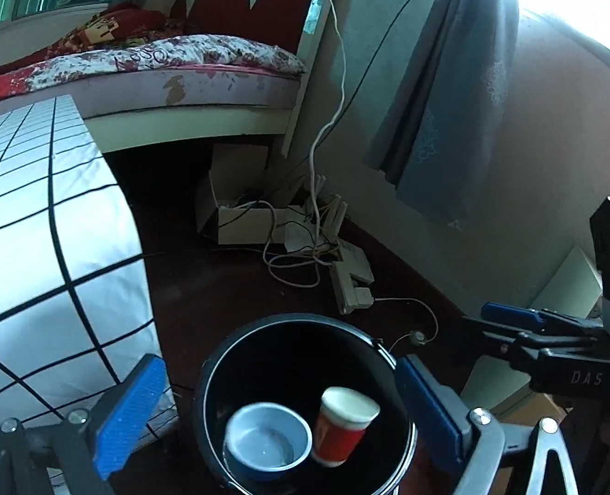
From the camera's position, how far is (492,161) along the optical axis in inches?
22.26

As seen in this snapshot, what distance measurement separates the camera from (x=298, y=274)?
75.0 centimetres

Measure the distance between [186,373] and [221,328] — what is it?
13.0 cm

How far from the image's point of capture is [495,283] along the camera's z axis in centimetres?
62.7

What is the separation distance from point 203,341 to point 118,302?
0.47 metres

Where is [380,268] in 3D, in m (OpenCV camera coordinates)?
(0.237, 0.063, 0.861)

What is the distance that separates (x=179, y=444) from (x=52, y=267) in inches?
16.70

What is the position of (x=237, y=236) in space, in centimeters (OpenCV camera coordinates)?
(-17.8, -3.0, 74.1)

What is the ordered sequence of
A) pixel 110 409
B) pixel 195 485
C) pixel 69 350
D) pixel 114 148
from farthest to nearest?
pixel 114 148
pixel 195 485
pixel 69 350
pixel 110 409

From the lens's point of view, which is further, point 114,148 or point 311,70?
point 311,70

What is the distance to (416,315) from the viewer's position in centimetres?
74.5

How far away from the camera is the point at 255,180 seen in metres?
0.95

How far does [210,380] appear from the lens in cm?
23.4

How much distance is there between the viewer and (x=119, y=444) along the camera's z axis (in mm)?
57

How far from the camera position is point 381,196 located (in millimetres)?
819

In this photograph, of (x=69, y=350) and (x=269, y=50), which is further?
(x=269, y=50)

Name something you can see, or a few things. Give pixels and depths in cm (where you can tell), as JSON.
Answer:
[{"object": "bin", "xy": [238, 341], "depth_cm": 27.8}, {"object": "blue cup", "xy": [268, 443]}]

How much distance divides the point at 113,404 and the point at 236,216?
26.63 inches
